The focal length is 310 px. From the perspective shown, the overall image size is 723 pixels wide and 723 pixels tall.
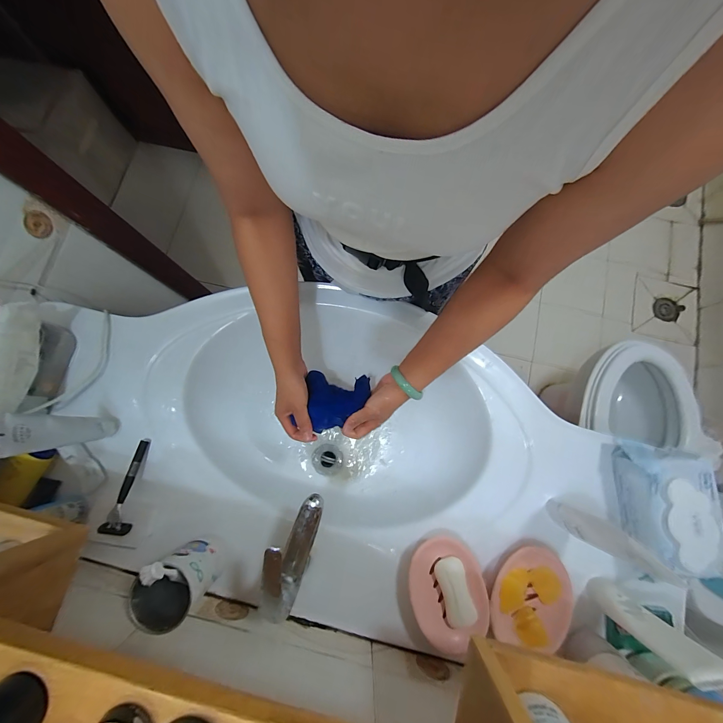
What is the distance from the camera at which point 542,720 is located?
270 millimetres

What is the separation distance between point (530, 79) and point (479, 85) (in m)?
0.025

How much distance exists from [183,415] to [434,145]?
1.839 ft

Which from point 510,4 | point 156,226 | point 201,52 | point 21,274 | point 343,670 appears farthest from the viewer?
point 156,226

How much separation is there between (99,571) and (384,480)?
48.6 cm

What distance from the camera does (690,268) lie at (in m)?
1.576

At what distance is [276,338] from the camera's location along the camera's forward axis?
456 mm

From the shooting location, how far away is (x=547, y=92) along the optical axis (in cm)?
15.8

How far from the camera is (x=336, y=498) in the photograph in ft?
2.071

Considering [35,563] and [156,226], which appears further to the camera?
[156,226]

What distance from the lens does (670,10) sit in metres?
0.126

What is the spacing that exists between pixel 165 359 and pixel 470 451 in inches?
22.92

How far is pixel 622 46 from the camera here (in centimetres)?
13.8

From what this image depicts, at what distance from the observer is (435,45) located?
0.158 meters

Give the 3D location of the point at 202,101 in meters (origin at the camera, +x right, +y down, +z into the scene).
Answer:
(-0.119, -0.194, 0.229)

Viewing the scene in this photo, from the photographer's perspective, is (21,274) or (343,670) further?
(21,274)

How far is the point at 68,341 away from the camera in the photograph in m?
0.556

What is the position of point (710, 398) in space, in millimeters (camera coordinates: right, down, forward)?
(1543, 162, 1361)

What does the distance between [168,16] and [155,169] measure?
6.639ft

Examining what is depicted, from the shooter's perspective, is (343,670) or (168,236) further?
(168,236)

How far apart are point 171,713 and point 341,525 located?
0.437 metres

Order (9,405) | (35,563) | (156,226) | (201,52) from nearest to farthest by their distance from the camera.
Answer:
1. (201,52)
2. (35,563)
3. (9,405)
4. (156,226)

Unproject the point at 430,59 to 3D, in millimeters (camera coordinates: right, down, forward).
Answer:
(37, -161, 164)
